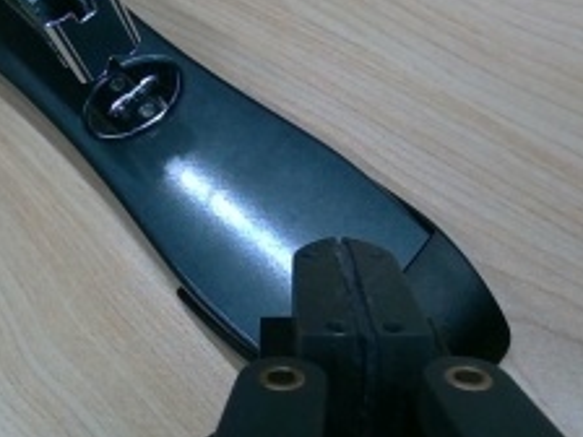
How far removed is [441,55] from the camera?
0.532ft

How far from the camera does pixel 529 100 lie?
0.151 meters

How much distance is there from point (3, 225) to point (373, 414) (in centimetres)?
12.6

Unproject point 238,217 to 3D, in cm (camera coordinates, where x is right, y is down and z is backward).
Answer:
(-1.2, 0.0, -13.1)

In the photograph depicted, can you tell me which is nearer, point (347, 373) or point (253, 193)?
point (347, 373)

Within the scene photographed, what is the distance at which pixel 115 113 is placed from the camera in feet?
0.482

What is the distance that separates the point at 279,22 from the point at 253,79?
0.077ft

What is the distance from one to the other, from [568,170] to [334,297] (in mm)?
85

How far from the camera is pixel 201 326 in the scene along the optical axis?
0.437 ft

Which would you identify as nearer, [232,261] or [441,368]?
[441,368]

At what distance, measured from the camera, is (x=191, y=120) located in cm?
14.5

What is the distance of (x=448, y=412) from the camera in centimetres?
6.2

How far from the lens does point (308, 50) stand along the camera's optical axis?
17.1cm

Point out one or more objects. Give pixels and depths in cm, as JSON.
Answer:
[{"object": "oval anvil", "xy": [131, 97], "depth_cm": 14.7}]

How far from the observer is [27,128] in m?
0.174

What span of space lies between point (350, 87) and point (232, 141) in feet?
0.136

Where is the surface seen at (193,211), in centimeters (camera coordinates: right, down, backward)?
(-2.3, -0.1, -13.3)

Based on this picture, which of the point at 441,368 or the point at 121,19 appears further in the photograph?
the point at 121,19
